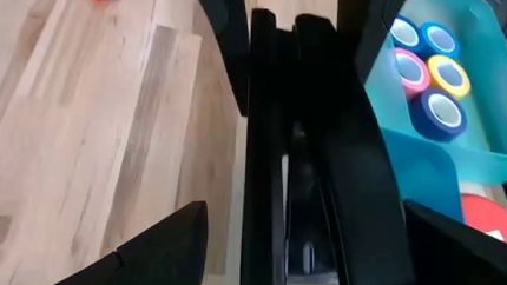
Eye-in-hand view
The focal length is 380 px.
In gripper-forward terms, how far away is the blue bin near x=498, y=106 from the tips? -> ~35.6 cm
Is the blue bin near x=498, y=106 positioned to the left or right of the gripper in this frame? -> right
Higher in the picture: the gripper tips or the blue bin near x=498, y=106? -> the blue bin near x=498, y=106
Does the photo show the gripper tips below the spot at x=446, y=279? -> no
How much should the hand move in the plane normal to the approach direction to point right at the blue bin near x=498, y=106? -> right: 26.4 cm; down: 5.6 cm
